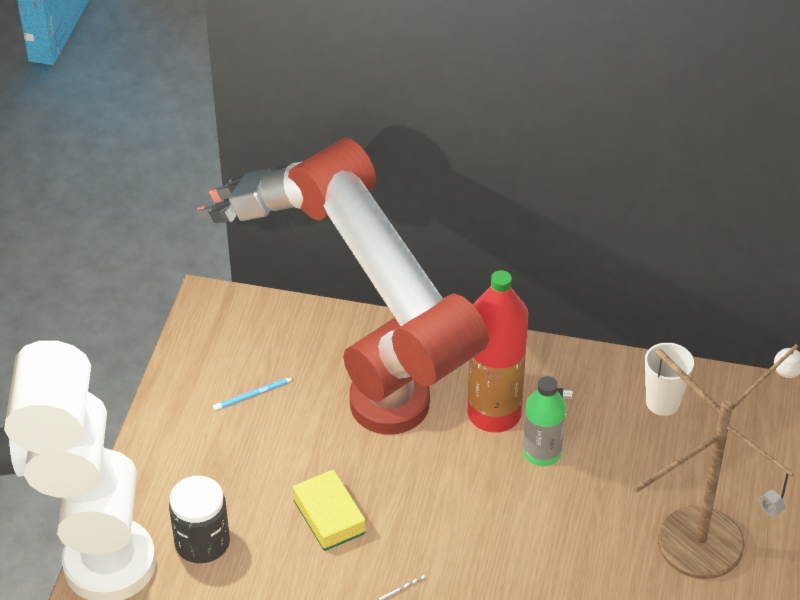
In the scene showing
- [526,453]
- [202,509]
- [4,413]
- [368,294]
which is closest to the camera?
[202,509]

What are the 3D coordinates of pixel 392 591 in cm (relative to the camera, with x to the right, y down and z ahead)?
(-1.1, 43.2, 279.6)

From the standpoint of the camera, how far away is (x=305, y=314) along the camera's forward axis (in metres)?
3.189

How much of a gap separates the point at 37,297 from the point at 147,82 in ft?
2.419

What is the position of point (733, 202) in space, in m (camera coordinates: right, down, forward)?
(0.566, -0.165, 3.199)

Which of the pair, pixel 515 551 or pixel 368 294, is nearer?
pixel 515 551

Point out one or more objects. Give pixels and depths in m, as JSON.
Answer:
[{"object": "ball", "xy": [788, 364], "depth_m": 2.669}, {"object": "sponge", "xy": [329, 510], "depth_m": 2.860}]

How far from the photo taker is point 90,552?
8.906 feet

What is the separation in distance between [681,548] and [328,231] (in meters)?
0.979

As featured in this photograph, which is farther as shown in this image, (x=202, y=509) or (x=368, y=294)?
(x=368, y=294)

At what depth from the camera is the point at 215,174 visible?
4.345m

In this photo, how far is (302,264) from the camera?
355.1cm

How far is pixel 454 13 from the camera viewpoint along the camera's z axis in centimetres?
304.1

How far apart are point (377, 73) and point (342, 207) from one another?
0.295m

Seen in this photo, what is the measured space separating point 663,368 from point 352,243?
53.0 cm

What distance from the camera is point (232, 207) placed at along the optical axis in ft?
10.341

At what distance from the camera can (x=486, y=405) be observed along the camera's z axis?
2.967 m

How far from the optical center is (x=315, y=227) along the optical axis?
3470 millimetres
